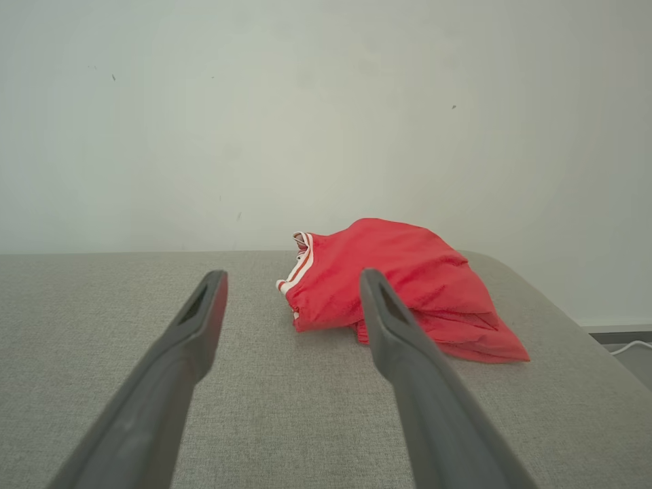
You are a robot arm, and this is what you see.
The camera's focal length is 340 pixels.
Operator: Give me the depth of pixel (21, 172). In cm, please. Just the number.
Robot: 54.0
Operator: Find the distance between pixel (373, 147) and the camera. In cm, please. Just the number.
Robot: 58.2
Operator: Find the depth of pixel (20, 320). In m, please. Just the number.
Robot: 0.302
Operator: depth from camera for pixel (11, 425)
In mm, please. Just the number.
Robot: 214
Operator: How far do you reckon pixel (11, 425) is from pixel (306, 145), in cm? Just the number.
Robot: 50.3
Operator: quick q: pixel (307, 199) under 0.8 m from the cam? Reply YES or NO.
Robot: YES
